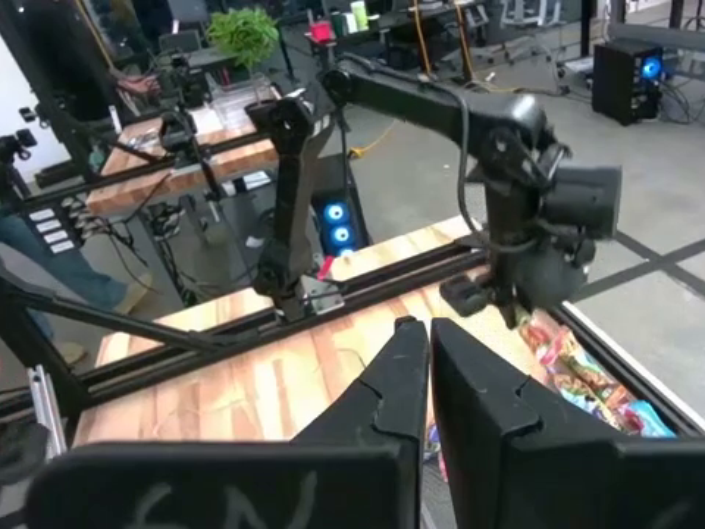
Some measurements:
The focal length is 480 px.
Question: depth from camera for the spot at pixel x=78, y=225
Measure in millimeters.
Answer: 1753 millimeters

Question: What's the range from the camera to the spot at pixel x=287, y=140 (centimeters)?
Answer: 58.8 centimeters

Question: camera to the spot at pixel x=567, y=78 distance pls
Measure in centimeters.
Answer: 420.1 centimeters

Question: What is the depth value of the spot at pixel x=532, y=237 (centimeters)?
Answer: 47.8 centimeters

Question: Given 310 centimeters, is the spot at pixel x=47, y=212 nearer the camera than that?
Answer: Yes

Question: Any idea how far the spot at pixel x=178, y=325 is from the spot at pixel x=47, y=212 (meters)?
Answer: 1.101 meters

